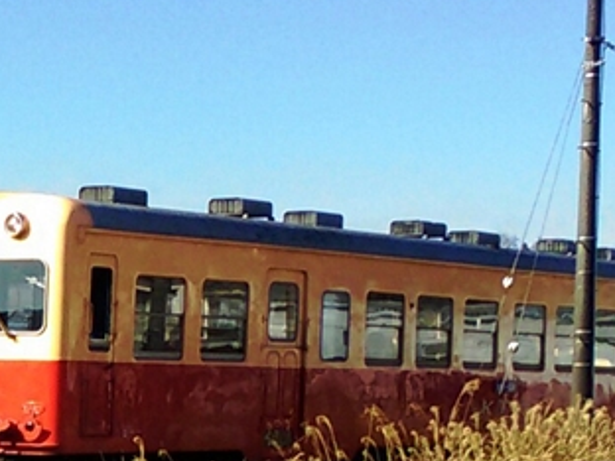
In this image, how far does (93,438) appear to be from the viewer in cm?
1435

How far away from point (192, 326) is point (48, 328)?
5.68 feet

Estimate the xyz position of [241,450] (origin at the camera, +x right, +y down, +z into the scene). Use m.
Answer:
(-0.66, 2.20, 15.91)

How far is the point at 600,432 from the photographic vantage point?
16851 mm

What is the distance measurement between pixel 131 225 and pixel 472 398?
5.94 m

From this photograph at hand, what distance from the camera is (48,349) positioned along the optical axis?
14.1 meters

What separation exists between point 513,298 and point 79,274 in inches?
283

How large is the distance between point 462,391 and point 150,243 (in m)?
5.13

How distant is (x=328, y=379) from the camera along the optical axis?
16.9 meters

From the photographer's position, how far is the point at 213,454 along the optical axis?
15.8m

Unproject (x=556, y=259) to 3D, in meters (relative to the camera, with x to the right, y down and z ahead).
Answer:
(3.17, 0.37, 20.65)

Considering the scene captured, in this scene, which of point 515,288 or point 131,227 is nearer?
point 131,227

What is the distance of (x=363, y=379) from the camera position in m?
17.4

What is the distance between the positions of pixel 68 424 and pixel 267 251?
3.16 meters

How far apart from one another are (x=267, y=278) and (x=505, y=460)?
300 centimetres

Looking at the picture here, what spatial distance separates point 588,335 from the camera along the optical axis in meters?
18.0

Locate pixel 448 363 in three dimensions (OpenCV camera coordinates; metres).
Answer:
(1.63, 1.55, 18.68)

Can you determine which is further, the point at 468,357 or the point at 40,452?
the point at 468,357

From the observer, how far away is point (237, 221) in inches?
632

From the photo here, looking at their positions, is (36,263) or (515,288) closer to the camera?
(36,263)

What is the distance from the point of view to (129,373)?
14.7 meters
